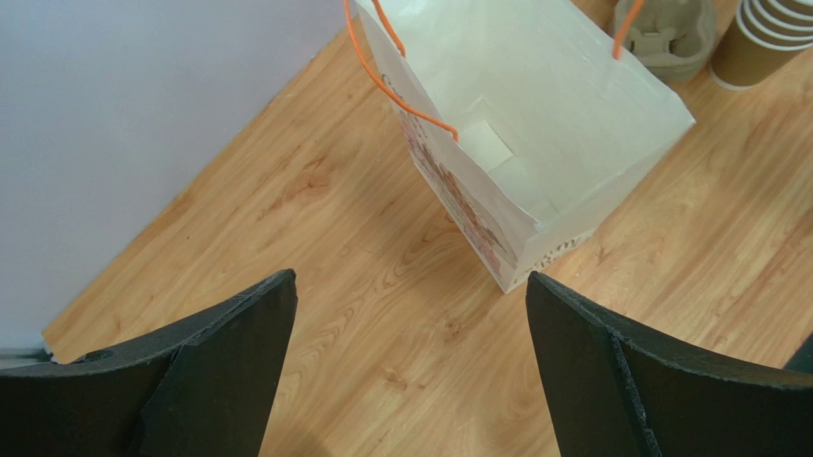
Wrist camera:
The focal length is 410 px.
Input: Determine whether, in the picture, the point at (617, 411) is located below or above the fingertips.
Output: below
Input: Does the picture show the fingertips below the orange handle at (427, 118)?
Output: yes
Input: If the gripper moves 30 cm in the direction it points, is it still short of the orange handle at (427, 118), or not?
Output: no
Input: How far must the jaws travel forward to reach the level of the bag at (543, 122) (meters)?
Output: about 0.251 m
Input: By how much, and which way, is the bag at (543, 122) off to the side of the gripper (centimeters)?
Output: 12.3 cm to the right
